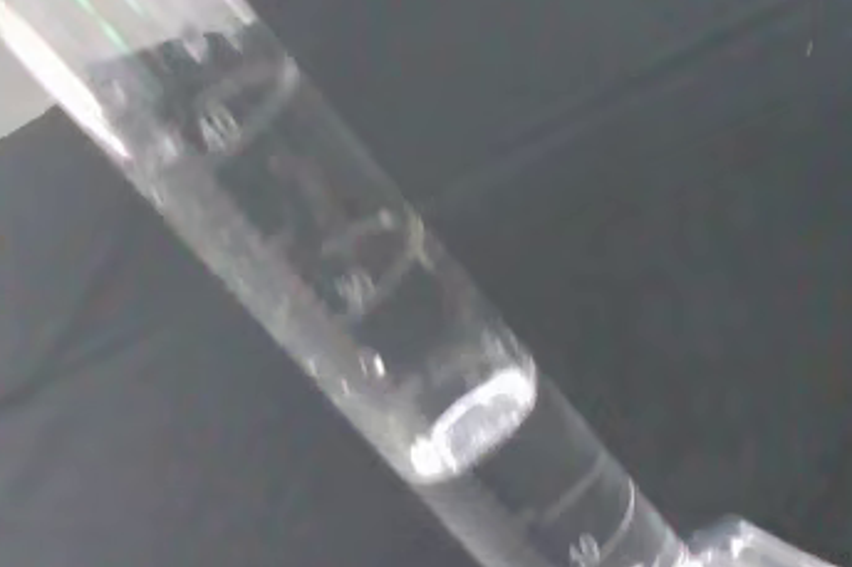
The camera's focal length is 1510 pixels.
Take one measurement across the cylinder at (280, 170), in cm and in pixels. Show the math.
Actual span ≈ 2.6 cm
Opposite edges: (194, 249), (337, 120)
Span in pixels = √((337 − 194)² + (249 − 120)²) = 193 px
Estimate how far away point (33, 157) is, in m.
0.816
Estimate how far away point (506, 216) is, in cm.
43.1
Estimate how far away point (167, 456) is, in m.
0.447
